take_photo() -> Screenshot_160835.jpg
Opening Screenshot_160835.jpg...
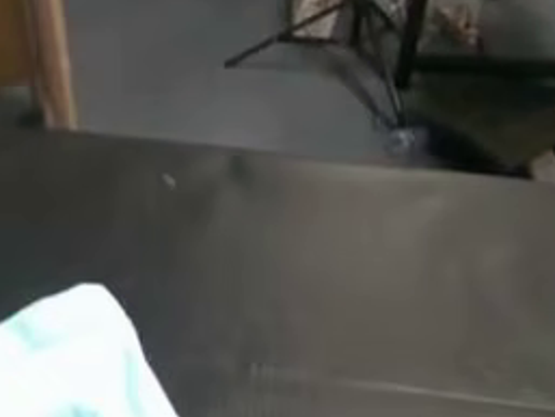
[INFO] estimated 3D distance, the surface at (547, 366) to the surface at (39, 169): 23cm
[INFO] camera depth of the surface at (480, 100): 212cm
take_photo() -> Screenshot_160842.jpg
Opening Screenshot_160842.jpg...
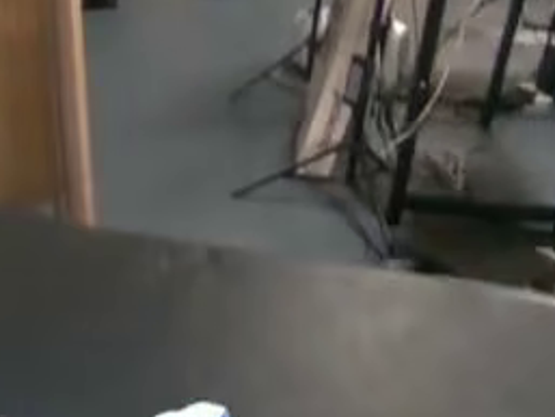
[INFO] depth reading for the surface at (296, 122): 312cm
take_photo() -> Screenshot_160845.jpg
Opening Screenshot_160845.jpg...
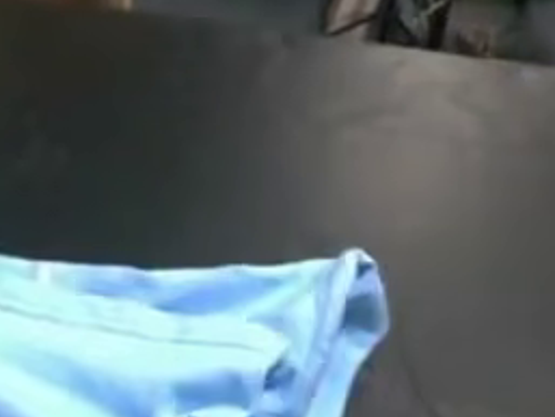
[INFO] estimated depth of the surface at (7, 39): 54cm
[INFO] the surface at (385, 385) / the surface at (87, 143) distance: 23cm
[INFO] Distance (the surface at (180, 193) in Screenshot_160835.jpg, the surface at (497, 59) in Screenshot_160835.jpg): 206cm
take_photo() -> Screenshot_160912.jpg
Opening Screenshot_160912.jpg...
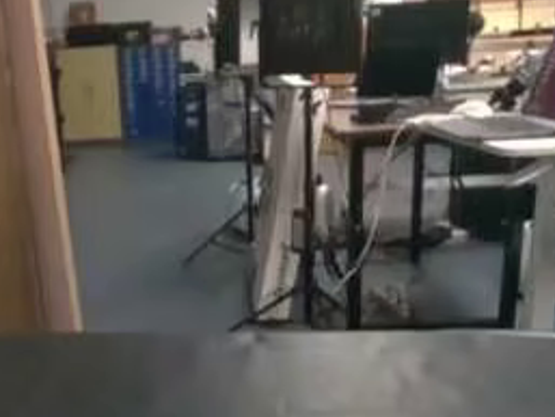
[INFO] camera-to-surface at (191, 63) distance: 654cm
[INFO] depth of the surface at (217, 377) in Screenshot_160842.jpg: 37cm
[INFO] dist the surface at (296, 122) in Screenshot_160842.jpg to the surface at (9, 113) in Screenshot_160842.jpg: 146cm
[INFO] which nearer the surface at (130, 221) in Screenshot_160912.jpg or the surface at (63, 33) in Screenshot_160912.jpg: the surface at (130, 221) in Screenshot_160912.jpg
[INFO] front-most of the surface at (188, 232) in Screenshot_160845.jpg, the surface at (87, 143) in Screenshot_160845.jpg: the surface at (188, 232) in Screenshot_160845.jpg
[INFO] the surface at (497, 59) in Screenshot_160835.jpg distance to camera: 224cm
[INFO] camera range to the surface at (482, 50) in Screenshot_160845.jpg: 273cm
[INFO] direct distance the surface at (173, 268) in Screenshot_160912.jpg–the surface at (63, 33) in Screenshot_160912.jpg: 383cm
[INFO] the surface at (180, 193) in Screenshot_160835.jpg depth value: 33cm
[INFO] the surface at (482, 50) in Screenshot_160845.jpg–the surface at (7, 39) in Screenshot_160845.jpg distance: 240cm
